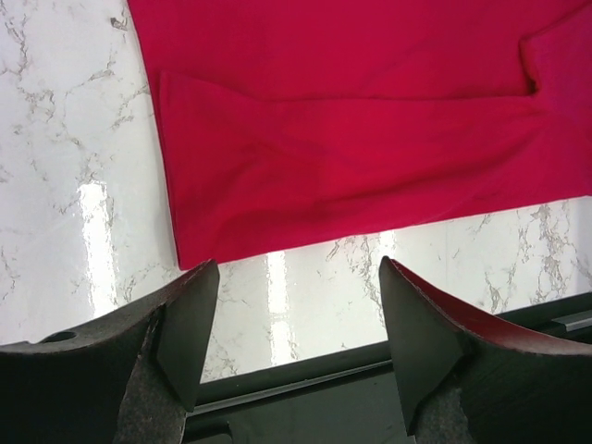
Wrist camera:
### pixel (x=166, y=191) vs pixel (x=576, y=106), which is further away
Use a full sentence.
Between pixel (x=166, y=191) and pixel (x=576, y=106), the object deeper in the scene is pixel (x=576, y=106).

### Could you estimate how far pixel (x=242, y=321) is from the camera? I need it in cm. Round it. Use a full sentence.
The depth of pixel (x=242, y=321) is 31 centimeters.

### Verify: pixel (x=394, y=289) has smaller depth from the camera than pixel (x=98, y=117). (yes/no)
Yes

### Compute the depth of pixel (x=436, y=360) in camera coordinates. I need it in cm. Round it. Use a full sentence.
The distance from the camera to pixel (x=436, y=360) is 9 centimeters.

### What's the depth of pixel (x=379, y=235) in this frame? I need it in cm. Round it. Use a full sentence.
The scene depth at pixel (x=379, y=235) is 35 centimeters.

